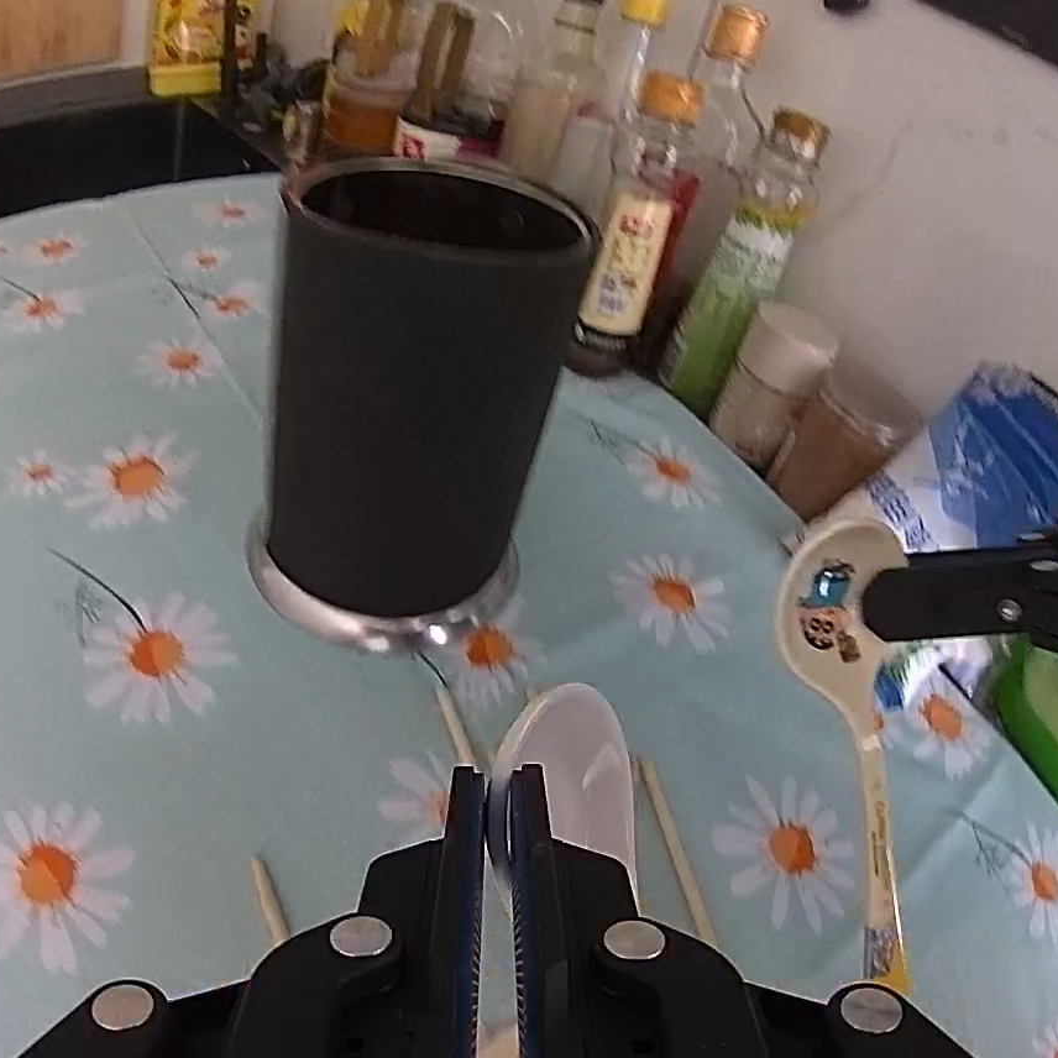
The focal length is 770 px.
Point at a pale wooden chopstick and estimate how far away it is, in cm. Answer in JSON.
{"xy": [261, 880], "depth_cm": 23.2}
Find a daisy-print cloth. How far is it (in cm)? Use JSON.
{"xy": [97, 718], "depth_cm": 25.5}
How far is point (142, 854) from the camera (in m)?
0.227
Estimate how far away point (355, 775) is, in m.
0.267
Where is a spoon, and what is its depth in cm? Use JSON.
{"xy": [831, 650], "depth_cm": 18.8}
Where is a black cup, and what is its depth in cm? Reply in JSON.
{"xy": [425, 283], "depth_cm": 19.7}
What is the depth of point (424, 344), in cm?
21.2
